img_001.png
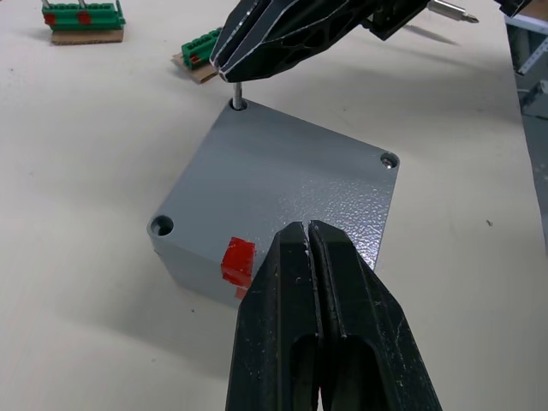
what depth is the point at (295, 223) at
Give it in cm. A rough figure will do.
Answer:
10 cm
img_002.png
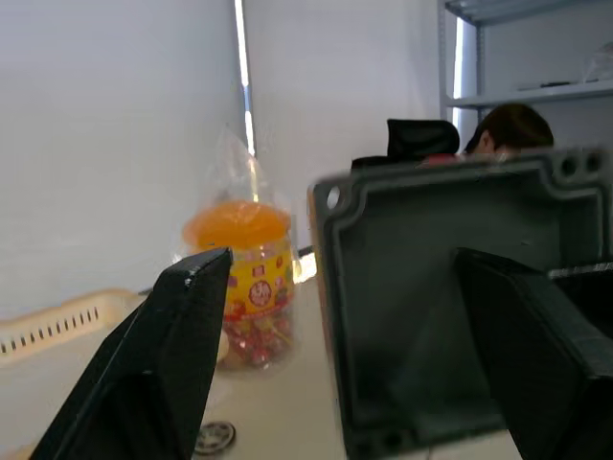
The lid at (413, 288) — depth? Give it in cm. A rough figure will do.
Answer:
10 cm
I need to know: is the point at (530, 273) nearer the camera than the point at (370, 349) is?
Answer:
yes
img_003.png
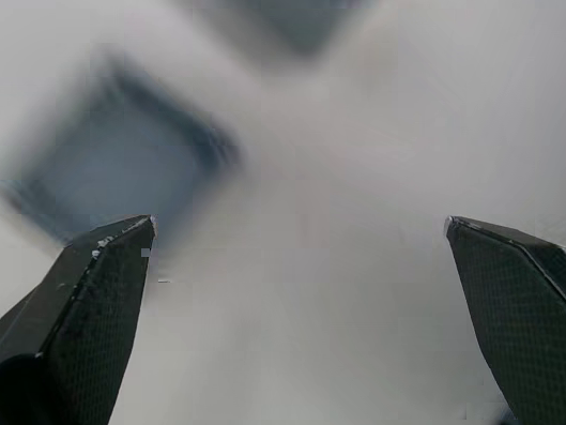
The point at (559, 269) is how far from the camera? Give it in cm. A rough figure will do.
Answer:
7 cm
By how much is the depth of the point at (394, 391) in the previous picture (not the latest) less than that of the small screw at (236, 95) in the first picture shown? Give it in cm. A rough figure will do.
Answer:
3 cm
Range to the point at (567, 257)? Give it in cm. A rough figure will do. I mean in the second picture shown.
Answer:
10 cm
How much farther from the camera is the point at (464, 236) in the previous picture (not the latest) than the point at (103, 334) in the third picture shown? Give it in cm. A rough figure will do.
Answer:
4 cm
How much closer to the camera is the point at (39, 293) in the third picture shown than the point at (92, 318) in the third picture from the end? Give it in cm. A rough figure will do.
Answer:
8 cm
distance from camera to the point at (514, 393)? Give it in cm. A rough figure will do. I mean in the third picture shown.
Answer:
8 cm
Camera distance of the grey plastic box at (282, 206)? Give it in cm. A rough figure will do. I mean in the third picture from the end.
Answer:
11 cm
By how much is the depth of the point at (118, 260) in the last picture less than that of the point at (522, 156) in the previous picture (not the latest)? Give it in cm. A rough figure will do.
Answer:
2 cm
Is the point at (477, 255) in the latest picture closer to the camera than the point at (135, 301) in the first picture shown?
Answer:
yes
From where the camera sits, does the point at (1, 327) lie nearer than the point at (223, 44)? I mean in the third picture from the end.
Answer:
no
